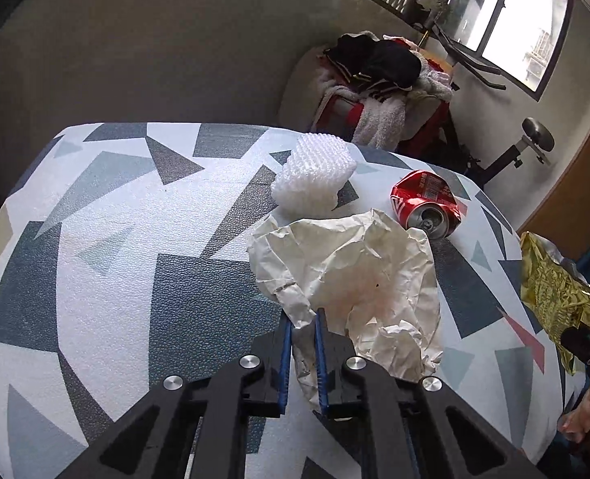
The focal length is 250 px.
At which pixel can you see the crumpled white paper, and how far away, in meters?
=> (356,281), 0.127m
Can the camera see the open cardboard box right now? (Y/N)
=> N.
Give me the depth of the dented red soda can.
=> 0.243m.
